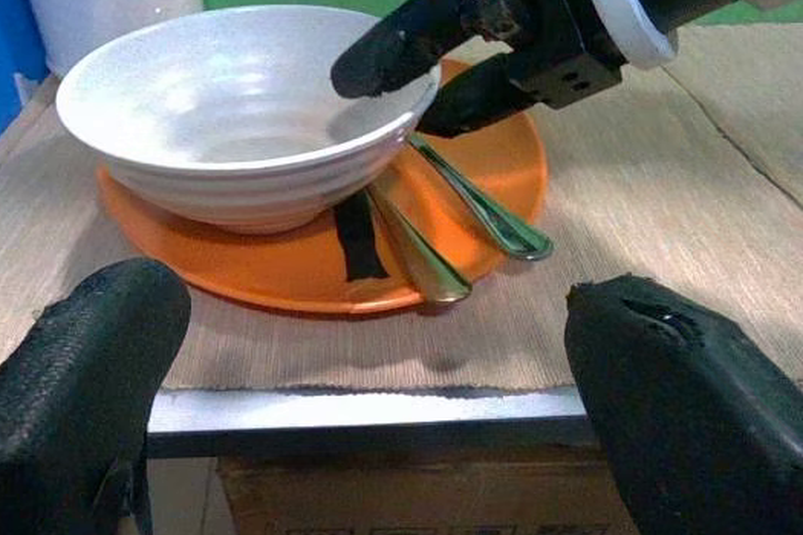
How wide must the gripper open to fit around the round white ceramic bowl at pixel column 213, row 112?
The physical width of the round white ceramic bowl at pixel column 213, row 112 comes out to 132 millimeters.
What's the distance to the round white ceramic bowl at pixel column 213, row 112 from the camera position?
In this image, the depth of the round white ceramic bowl at pixel column 213, row 112 is roughly 320 millimeters.
